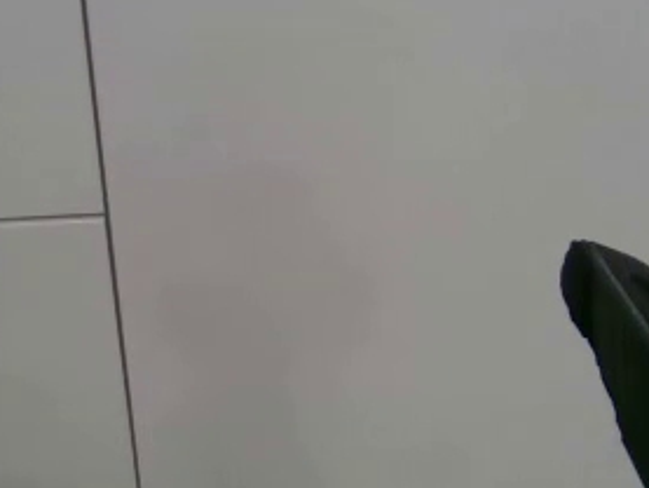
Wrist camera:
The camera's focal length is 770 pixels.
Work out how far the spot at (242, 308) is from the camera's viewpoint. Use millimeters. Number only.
452
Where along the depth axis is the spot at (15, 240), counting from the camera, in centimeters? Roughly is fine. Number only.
40
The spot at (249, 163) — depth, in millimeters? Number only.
403
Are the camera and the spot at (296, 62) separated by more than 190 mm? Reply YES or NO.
YES.
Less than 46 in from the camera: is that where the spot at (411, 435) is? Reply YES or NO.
YES.
